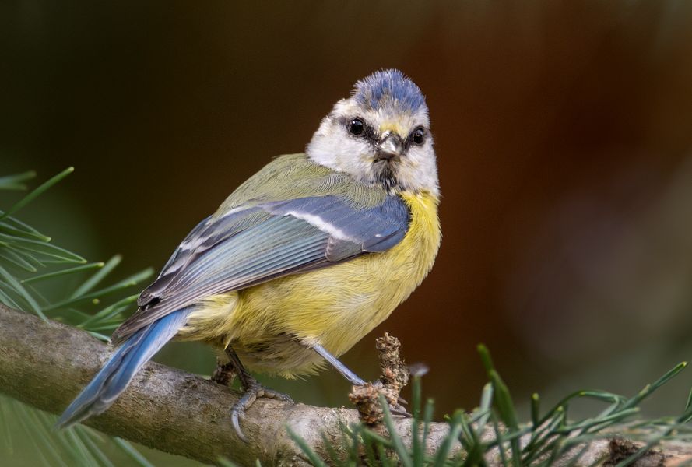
Tell me the distance from the viewpoint to the bird at column 296, row 253.
A) 22.7 cm B) 47.5 cm C) 99.6 cm
A)
Can you tell how far the spot at column 155, row 240 is from the camera?
A) 25.3 cm B) 54.1 cm
A)
How far is the spot at column 308, row 318 from where the picture was taken?
A) 22.0 cm B) 34.3 cm C) 83.1 cm D) 53.4 cm
A)
camera to the spot at column 266, row 238 distance pls
A) 23.0 cm B) 4.8 cm C) 10.6 cm
A)
Find the distance between the spot at column 128, row 221 and the camera.
A) 25.1 cm B) 6.8 cm C) 13.1 cm
A)
How far does the spot at column 128, row 221 sit from the bird at column 296, row 253?
A) 13.6 cm B) 4.6 cm C) 7.9 cm D) 2.7 cm
B)
